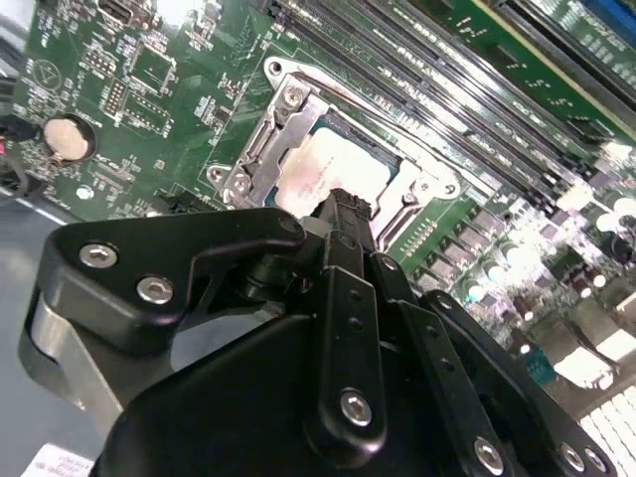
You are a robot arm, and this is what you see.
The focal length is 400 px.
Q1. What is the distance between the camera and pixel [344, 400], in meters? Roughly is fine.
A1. 0.06

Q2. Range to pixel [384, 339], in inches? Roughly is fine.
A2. 4

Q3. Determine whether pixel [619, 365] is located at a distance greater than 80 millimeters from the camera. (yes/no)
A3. Yes

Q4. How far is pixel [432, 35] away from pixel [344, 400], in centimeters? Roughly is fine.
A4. 14

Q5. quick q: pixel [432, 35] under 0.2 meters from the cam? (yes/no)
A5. Yes

